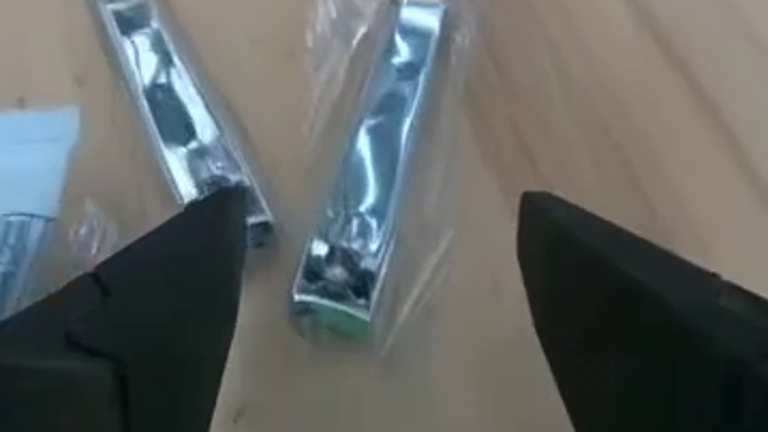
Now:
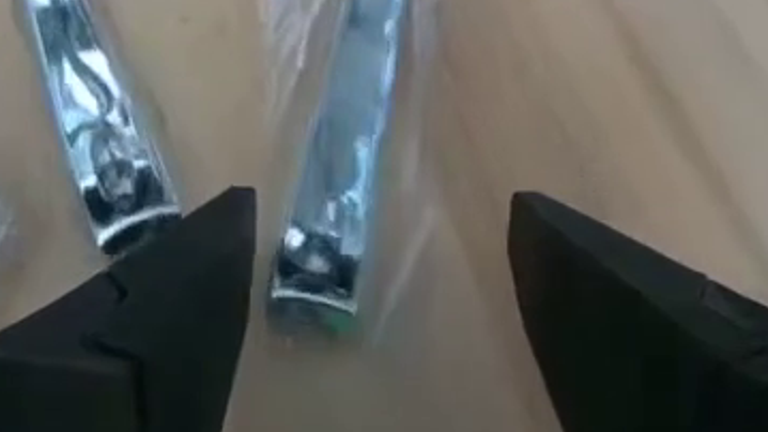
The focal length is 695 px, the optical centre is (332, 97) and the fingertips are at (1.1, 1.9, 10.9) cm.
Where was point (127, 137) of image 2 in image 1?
[221, 154]
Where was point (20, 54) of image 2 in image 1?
[109, 78]
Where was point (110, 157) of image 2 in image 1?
[208, 172]
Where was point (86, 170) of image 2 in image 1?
[186, 183]
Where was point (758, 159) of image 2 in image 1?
out of view
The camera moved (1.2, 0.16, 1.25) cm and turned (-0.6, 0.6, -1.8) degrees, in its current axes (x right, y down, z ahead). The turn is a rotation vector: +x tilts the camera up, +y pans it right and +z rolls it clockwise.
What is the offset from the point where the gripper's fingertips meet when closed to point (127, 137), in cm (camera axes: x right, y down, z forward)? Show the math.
In image 1: (221, 154)
Lens distortion: small
With the camera's turn undone = (221, 154) rotated by (0.6, -0.6, 1.8) degrees = (212, 143)
Parallax in x = 212 − 127 = 85 px
Pixels from centre = 212 − 332 = -120 px
Depth = (focal length × move right − pixels from centre × move ahead) ÷ parallax = (695 × 1.2 − (-120) × 1.25) ÷ 85 = (834 − (-150)) ÷ 85 = 984 ÷ 85 = 11.6 cm
Right of the camera = (x − centre x) × depth ÷ focal length = (127 − 332) × 11.6 ÷ 695 = -3.4 cm
Down from the camera = (y − centre y) × depth ÷ focal length = (137 − 97) × 11.6 ÷ 695 = 0.7 cm
From the fingertips = (right, down, depth) − fingertips = (-3.4, 0.7, 11.6) − (1.1, 1.9, 10.9) = (-4.5, -1.2, 0.7) cm
If I closed now, would that point be between the fingertips? maybe
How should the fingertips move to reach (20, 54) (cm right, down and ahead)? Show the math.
In image 1: (109, 78)
Lens distortion: small
With the camera's turn undone = (109, 78) rotated by (0.6, -0.6, 1.8) degrees = (102, 64)
Parallax in x = 102 − 20 = 82 px
Pixels from centre = 102 − 332 = -230 px
Depth = (focal length × move right − pixels from centre × move ahead) ÷ parallax = (695 × 1.2 − (-230) × 1.25) ÷ 82 = (834 − (-287.5)) ÷ 82 = 1121.5 ÷ 82 = 13.7 cm
Right of the camera = (x − centre x) × depth ÷ focal length = (20 − 332) × 13.7 ÷ 695 = -6.2 cm
Down from the camera = (y − centre y) × depth ÷ focal length = (54 − 97) × 13.7 ÷ 695 = -0.8 cm
From the fingertips = (right, down, depth) − fingertips = (-6.2, -0.8, 13.7) − (1.1, 1.9, 10.9) = (-7.3, -2.7, 2.8) cm
If I closed now, would that point be between the fingertips? no
